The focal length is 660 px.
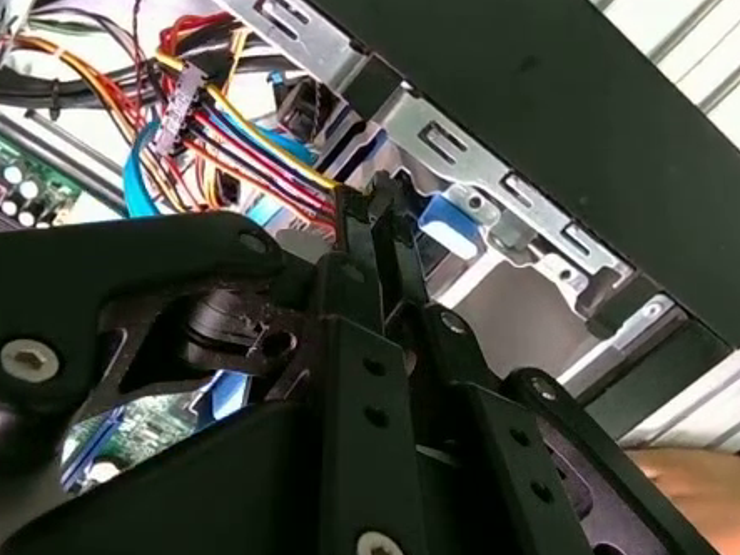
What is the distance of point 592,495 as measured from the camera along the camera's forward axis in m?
0.111

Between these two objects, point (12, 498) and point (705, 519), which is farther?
point (705, 519)

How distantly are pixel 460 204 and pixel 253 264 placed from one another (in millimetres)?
85

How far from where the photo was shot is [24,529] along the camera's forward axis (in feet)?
0.192

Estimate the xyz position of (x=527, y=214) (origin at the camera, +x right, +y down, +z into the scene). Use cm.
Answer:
(3.9, -1.6, 17.1)

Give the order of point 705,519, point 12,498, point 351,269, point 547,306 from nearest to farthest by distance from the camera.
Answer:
point 12,498 < point 351,269 < point 547,306 < point 705,519

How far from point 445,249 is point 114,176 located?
20.3cm

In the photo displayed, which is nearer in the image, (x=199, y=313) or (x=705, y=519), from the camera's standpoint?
(x=199, y=313)

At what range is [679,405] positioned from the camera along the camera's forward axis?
0.440 metres

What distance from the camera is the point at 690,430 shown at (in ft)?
1.485

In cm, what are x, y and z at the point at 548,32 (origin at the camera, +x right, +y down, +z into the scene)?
(3.8, -5.2, 14.3)

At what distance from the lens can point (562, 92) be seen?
15.0cm

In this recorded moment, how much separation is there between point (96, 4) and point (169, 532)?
28.4 centimetres

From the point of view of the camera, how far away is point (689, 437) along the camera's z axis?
17.97 inches

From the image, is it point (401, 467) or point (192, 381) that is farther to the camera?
point (192, 381)

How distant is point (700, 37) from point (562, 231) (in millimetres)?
213

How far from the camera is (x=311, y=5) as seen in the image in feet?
0.458

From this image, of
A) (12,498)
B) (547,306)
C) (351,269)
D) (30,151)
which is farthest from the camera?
(30,151)

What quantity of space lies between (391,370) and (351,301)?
0.022 metres

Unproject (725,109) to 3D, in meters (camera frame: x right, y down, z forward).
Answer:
(0.178, -0.085, 0.344)

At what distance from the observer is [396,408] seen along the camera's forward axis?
0.089 meters

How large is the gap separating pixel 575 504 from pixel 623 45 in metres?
0.096

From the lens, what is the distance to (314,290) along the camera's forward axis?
0.385 feet
